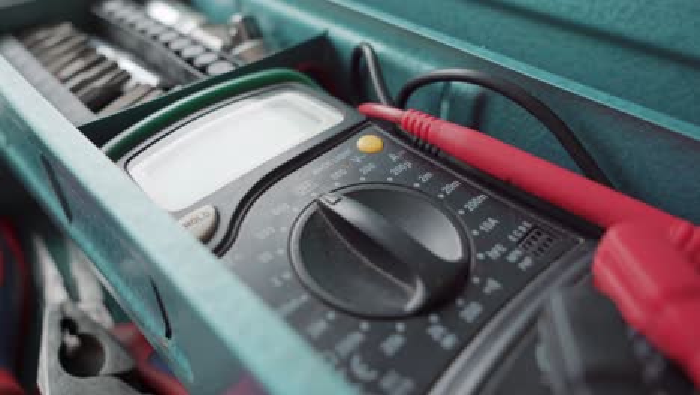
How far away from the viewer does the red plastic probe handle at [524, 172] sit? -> approx. 8.1 inches
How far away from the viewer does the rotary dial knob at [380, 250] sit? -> approx. 7.7 inches
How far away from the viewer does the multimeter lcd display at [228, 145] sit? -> approx. 9.0 inches
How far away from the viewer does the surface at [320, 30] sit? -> approx. 11.2 inches
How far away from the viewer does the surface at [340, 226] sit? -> approx. 7.9 inches
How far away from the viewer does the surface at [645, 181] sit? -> approx. 8.4 inches
